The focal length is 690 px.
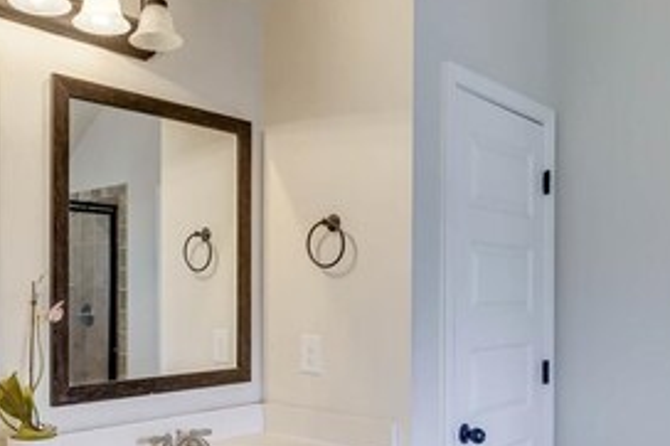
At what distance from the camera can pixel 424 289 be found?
6.89ft

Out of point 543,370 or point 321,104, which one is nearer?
point 321,104

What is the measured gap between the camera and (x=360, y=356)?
2.16m

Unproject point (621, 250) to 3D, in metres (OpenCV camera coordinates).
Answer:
(1.04, 0.12, 2.76)

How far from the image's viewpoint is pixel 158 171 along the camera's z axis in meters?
2.16

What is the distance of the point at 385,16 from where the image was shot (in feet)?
7.25

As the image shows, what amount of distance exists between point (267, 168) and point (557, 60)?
1269 millimetres

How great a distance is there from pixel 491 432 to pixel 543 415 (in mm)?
440

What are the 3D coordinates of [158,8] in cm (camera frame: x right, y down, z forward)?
(-51, -59, 198)

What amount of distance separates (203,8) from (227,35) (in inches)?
4.9

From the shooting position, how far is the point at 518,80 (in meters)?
2.71

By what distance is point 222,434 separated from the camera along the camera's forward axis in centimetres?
220

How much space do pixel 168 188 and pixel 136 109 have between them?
26cm

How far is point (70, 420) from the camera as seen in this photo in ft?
5.92

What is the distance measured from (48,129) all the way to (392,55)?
1.03m

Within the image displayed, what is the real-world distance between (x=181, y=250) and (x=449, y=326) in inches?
34.9

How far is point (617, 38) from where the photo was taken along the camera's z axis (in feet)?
9.36

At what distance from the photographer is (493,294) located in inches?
97.0

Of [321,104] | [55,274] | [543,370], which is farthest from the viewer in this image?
[543,370]

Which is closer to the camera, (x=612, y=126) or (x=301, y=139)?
(x=301, y=139)

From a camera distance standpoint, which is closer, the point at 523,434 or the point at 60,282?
the point at 60,282

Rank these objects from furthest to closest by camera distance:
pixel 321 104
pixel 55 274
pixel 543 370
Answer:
pixel 543 370
pixel 321 104
pixel 55 274

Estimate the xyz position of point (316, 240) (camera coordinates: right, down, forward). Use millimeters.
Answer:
(-75, 66, 2316)
